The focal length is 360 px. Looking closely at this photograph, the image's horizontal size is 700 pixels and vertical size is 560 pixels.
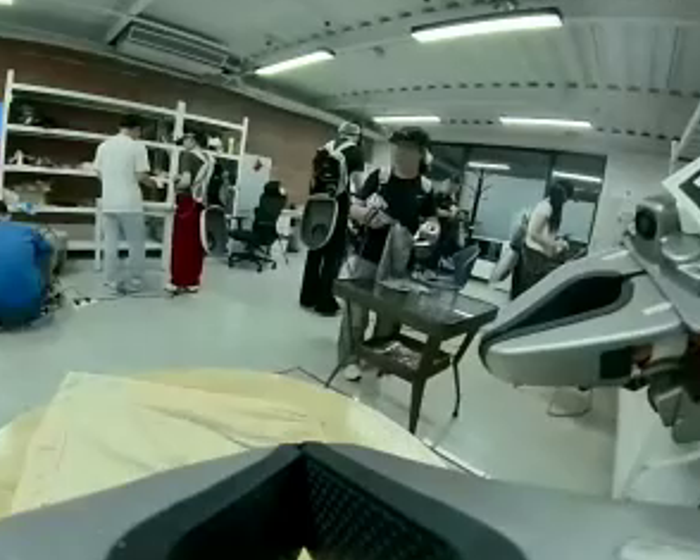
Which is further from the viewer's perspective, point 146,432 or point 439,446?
point 439,446

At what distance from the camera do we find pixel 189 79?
4314 mm

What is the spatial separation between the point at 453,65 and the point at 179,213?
11.859 feet

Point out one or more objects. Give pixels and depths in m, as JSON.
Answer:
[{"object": "small black table", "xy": [415, 318], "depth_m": 1.462}, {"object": "pants", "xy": [141, 413], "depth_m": 0.426}]

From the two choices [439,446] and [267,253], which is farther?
[267,253]

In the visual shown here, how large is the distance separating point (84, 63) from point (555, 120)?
6055 millimetres

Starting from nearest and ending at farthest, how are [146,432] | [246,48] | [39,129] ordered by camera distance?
1. [146,432]
2. [39,129]
3. [246,48]

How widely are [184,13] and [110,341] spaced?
11.483 ft

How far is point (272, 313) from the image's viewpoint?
308.3cm

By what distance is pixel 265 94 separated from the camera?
5.017 meters

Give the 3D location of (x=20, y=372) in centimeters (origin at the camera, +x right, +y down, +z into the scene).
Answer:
(-166.0, 50.2, 134.7)

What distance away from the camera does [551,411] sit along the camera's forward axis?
219.6 centimetres

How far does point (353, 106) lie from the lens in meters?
5.525

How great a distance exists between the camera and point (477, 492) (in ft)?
0.230

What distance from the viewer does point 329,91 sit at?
5580mm

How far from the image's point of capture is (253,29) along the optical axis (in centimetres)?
351.6

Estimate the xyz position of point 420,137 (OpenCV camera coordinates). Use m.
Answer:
(0.399, -0.778, 1.905)

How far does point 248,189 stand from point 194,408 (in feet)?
16.126
